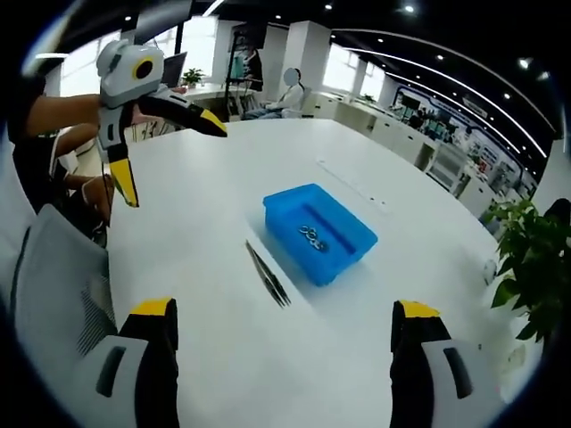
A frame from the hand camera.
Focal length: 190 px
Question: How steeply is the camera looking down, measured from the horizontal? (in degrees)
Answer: 42

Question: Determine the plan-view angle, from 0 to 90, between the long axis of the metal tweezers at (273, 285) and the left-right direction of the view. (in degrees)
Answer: 60

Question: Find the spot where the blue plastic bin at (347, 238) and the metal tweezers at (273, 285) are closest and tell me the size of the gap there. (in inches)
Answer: 1.5

